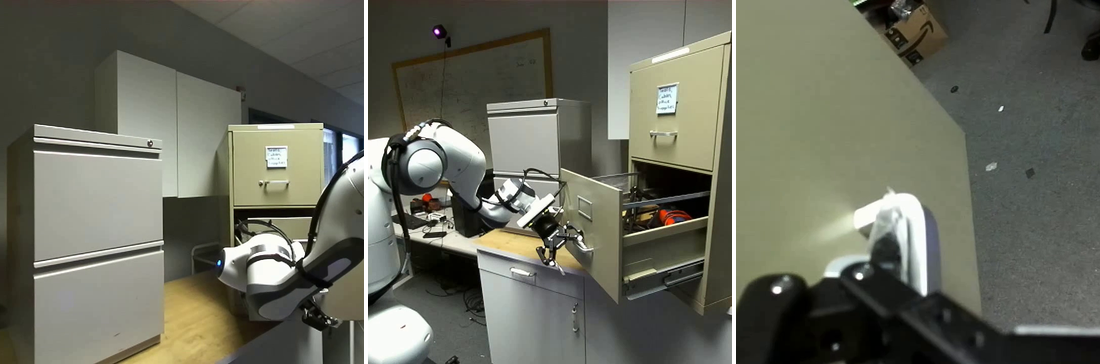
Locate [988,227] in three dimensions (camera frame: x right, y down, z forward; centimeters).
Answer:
(25.9, 16.6, 167.1)

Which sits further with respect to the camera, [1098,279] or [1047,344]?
[1098,279]

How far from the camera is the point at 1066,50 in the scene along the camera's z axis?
197.7 cm

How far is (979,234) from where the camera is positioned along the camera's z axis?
168.3 cm

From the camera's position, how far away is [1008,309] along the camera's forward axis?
1.457 metres

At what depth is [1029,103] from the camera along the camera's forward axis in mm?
1917

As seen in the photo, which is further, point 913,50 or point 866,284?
point 913,50

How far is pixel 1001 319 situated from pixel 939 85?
135.0 centimetres

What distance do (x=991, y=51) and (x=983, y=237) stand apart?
3.553ft

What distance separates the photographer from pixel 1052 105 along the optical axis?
1.829 m

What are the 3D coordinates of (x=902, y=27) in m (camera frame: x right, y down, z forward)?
(-0.079, -0.814, 2.429)

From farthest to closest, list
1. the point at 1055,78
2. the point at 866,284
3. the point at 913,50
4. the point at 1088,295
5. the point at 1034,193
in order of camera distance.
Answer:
the point at 913,50 > the point at 1055,78 > the point at 1034,193 > the point at 1088,295 > the point at 866,284

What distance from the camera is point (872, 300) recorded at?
4.06 inches

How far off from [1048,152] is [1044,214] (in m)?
0.265

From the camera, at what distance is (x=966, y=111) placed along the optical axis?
84.27 inches

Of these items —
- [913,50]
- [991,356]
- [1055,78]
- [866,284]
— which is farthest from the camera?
[913,50]

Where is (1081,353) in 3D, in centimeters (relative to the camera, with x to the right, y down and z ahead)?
(3.2, 3.4, 8.9)

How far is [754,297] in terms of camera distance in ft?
0.341

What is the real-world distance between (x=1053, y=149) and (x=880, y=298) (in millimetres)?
1675

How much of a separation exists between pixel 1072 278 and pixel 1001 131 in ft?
2.451

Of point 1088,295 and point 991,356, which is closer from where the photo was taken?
point 991,356

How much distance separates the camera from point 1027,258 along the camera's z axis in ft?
4.951

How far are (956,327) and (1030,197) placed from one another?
1.597 metres
